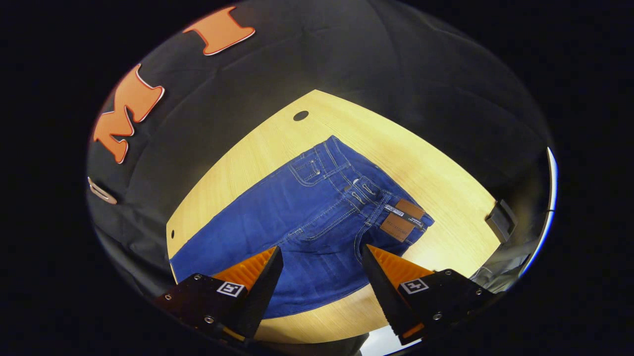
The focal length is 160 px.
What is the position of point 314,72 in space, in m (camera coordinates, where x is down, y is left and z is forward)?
(-0.487, 0.016, 0.485)

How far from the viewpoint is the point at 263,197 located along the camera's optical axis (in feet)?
1.16

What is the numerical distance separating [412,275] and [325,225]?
18.8 cm

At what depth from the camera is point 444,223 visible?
196 mm

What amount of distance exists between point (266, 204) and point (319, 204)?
13.2 cm

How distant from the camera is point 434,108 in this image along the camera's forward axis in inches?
21.08

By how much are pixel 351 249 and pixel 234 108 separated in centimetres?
56.5

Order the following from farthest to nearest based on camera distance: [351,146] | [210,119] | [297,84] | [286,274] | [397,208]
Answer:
1. [297,84]
2. [210,119]
3. [351,146]
4. [286,274]
5. [397,208]

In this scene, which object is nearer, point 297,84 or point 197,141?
point 197,141

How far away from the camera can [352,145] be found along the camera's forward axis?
1.138 ft

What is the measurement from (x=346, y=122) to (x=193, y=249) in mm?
679

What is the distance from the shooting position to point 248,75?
35.8 centimetres

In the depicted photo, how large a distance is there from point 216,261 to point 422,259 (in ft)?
1.54

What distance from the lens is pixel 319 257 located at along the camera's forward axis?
235mm

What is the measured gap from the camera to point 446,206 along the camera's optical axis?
0.681 feet

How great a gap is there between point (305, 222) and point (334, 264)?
97 mm

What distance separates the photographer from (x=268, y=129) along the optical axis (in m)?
0.52

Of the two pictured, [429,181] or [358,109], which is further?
[358,109]

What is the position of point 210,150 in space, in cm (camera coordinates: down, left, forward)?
(-13.7, 41.5, 50.0)

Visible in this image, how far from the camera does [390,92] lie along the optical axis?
0.56m

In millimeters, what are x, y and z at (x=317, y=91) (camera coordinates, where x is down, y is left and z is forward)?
(-417, 4, 554)

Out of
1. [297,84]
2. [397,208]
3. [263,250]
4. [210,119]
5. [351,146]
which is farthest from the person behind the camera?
[297,84]

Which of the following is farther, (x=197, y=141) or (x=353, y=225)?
(x=197, y=141)
